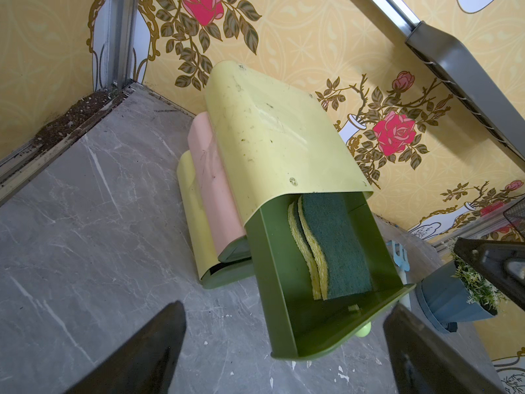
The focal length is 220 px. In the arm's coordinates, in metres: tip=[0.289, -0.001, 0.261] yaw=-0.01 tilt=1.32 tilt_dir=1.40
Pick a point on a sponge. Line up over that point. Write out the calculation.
Sponge: pixel (329, 231)
Going straight down, the gripper lands at: (161, 387)
Offset right in the picture ≈ 0.118 m
Offset up in the picture ≈ 0.133 m
Picture right, in the arm's axes = (cos(yaw), sin(yaw)) = (cos(-0.01), sin(-0.01)) = (1.000, -0.010)
Picture up, in the arm's axes = (-sin(yaw), cos(yaw)) = (0.010, 1.000)
Move = offset right × picture right + offset up × picture up = 0.118 × (1.000, -0.010) + 0.133 × (0.010, 1.000) = (0.119, 0.132) m
Goal = tip + move = (0.289, -0.001) + (0.119, 0.132) = (0.408, 0.131) m
Distance to move = √(0.119² + 0.132²) = 0.178 m
Already lined up (within 0.02 m)? 0.178 ≥ 0.02, so no
